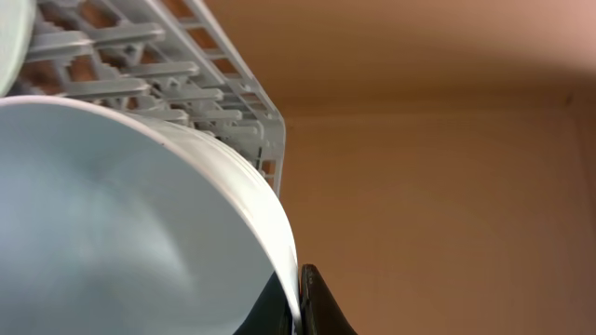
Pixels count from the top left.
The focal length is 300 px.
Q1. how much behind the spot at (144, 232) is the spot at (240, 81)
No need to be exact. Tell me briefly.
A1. Roughly 263 millimeters.

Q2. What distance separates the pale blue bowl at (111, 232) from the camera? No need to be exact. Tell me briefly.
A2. 152 millimeters or so.

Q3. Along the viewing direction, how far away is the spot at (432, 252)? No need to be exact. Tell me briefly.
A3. The spot at (432, 252) sits about 592 millimeters away.

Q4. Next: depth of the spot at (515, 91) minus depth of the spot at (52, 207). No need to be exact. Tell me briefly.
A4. by 438 millimeters

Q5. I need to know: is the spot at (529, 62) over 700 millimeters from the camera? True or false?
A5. False

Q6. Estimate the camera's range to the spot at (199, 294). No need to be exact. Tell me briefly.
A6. 153 millimeters or so.

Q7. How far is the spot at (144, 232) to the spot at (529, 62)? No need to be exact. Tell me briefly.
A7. Close to 606 millimeters.

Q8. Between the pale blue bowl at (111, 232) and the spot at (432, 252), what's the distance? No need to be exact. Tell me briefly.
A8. Close to 587 millimeters.

